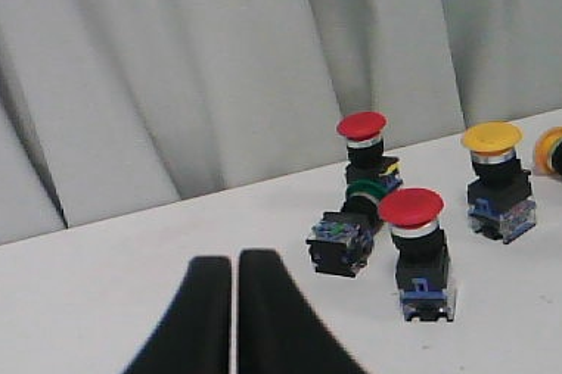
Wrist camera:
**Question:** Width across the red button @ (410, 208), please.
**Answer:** Roughly 1.5 in.

